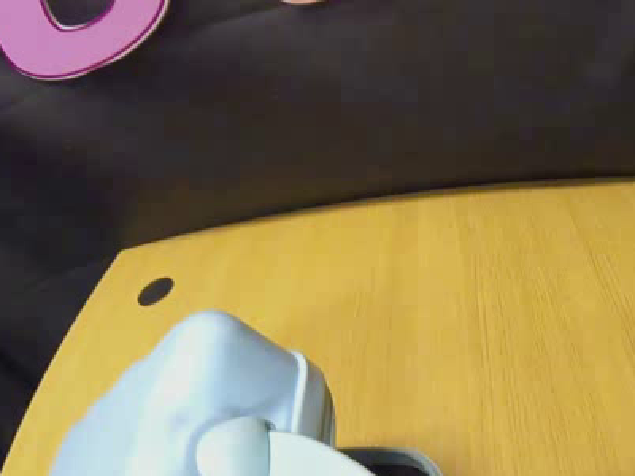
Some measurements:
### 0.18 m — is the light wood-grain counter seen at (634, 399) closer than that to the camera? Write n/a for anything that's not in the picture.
no

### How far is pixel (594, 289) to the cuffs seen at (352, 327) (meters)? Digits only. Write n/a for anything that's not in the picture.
n/a

